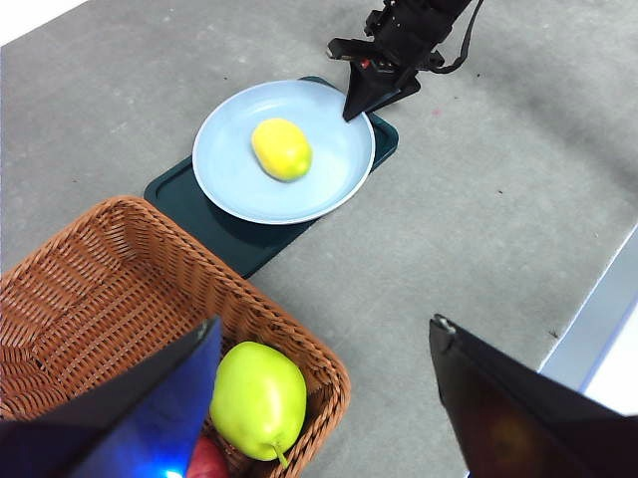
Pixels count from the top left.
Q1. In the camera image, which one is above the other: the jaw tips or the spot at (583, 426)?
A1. The jaw tips appear above the spot at (583, 426) in the camera image.

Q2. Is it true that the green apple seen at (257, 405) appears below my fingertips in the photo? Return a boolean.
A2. True.

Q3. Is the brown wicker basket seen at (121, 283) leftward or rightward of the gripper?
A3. Left, judging by the image.

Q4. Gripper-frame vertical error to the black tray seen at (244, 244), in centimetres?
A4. Move 9.6 cm down.

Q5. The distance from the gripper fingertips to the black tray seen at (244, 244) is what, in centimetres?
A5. That's about 34.5 cm.

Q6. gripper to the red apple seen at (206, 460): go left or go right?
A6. It's left for the red apple seen at (206, 460).

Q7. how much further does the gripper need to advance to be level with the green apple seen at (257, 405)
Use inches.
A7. 5.4 in forward.

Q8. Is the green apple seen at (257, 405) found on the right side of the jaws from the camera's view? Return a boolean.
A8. False

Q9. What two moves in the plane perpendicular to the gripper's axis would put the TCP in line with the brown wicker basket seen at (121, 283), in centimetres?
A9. You'd move 20.0 cm left and 12.3 cm down.

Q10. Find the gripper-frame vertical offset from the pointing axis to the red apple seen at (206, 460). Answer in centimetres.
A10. Go 17.8 cm down.

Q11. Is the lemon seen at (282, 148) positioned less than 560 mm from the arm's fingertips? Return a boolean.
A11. True

